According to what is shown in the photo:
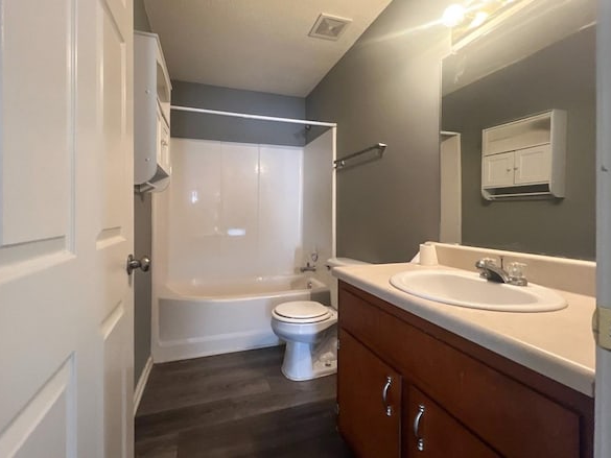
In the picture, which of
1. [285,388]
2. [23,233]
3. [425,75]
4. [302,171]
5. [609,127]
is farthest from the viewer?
[302,171]

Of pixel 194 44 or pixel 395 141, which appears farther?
pixel 194 44

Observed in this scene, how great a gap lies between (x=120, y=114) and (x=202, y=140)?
7.21 feet

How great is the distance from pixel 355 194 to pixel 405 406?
154cm

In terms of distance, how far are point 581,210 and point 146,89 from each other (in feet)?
5.77

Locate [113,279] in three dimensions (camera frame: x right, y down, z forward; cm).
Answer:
(-52, 14, 82)

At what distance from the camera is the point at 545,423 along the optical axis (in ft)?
1.70

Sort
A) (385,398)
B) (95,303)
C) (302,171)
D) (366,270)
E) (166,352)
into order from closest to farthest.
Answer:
(95,303) → (385,398) → (366,270) → (166,352) → (302,171)

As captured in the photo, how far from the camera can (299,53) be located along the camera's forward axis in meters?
2.35

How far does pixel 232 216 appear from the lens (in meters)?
3.09

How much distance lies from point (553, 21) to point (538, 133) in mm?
373

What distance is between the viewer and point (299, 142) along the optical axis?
3.25 metres

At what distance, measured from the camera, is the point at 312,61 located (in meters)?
2.46

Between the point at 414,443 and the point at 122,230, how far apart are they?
3.53 feet

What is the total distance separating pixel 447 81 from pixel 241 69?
1878 mm

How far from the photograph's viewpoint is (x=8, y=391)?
37cm

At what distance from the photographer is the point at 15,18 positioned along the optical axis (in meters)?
0.38

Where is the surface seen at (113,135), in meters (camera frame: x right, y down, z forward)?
(-0.51, -0.25, 0.81)

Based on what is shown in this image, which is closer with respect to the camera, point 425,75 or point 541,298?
point 541,298

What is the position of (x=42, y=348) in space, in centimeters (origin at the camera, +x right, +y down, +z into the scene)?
(-39, 18, 44)

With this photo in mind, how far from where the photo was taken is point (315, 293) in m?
2.53

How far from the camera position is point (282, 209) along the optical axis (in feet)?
10.7

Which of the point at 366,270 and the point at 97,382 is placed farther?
the point at 366,270
